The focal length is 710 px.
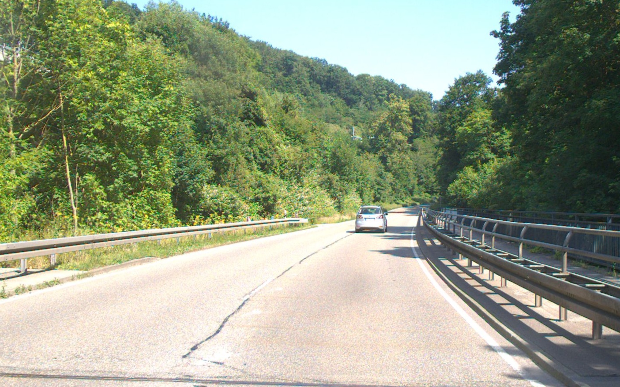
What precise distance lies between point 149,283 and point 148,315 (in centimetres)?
409

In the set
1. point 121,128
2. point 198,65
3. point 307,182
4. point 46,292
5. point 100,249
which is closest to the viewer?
point 46,292

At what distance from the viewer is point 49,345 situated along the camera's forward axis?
305 inches

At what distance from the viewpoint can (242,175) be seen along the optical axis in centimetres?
4983

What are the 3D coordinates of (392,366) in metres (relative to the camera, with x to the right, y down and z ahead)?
(0.81, 1.63, 6.97)

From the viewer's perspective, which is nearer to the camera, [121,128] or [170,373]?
[170,373]

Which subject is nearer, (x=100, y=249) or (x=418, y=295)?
(x=418, y=295)

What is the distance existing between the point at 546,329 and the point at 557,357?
1606 millimetres

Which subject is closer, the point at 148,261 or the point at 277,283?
the point at 277,283

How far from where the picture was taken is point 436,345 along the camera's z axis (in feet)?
26.2

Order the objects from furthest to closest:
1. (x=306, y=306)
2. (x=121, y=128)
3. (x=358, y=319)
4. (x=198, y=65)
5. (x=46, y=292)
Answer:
(x=198, y=65) → (x=121, y=128) → (x=46, y=292) → (x=306, y=306) → (x=358, y=319)

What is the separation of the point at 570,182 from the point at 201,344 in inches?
1022

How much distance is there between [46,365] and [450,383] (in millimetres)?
3779

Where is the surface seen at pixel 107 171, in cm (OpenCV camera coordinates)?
(-818, -86, 2914)

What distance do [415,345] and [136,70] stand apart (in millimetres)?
21431

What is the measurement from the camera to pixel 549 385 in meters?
6.23

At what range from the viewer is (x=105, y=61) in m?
24.0

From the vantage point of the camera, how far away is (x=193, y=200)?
45.1m

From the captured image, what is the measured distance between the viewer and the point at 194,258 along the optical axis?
20049 millimetres

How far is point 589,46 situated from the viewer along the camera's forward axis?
88.2 feet

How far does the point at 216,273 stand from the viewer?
1579 centimetres

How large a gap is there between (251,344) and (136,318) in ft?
7.57

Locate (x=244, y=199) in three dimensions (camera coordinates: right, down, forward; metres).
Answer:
(-4.98, 0.39, 54.33)
